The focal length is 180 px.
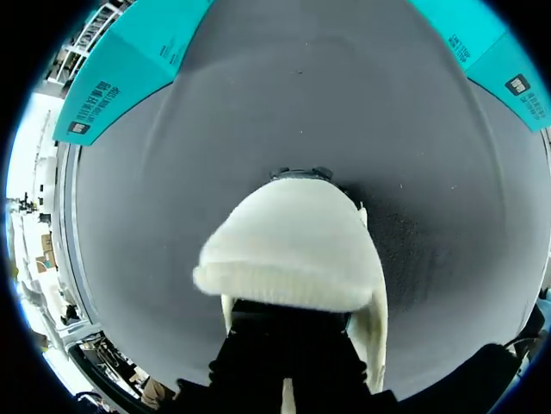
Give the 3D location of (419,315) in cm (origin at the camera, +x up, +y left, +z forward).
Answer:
(-11.0, -14.0, 13.3)

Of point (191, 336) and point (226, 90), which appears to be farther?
point (191, 336)

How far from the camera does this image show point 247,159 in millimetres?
147

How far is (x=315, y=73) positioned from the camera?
13.3 cm

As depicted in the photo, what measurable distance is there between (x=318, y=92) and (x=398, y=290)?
0.194m

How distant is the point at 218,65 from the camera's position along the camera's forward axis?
0.146 m

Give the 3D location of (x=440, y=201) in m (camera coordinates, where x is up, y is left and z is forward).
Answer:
(0.010, -0.141, 0.125)

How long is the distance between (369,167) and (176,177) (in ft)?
0.607

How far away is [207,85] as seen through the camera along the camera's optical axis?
14.9 cm

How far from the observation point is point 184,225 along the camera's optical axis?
161mm

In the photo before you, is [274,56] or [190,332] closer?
[274,56]

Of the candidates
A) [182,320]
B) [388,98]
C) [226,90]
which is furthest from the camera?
[182,320]

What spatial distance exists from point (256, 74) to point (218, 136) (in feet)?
0.247

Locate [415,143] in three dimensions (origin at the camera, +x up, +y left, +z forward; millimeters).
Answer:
(62, -113, 125)

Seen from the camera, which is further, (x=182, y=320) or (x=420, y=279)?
(x=182, y=320)

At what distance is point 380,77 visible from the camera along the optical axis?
124 mm

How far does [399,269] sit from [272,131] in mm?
164

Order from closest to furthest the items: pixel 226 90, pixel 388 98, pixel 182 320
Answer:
1. pixel 388 98
2. pixel 226 90
3. pixel 182 320

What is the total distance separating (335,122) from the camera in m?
0.135

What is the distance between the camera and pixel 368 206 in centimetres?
13.6

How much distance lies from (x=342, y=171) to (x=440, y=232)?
0.373ft

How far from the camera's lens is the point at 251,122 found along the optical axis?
0.475 feet

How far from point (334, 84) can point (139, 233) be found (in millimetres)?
281
